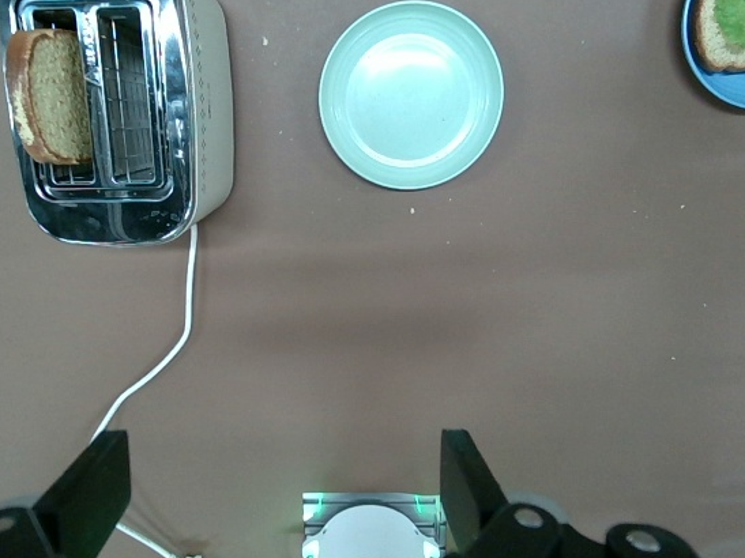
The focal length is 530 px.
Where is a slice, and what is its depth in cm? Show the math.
Pixel: (45, 61)
Edges: (39, 30), (55, 164)
Apparent span = √((55 − 39)² + (164 − 30)²) = 135 px
Actual span ≈ 10.1 cm
Distance from the camera = focal length × actual span ÷ apparent span = 530 × 10.1 ÷ 135 = 39.7 cm
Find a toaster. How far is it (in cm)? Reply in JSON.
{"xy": [147, 23], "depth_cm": 41.2}
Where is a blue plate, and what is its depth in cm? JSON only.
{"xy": [732, 86], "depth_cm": 56.4}
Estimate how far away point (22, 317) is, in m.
0.672
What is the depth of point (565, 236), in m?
0.622
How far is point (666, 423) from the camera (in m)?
0.672
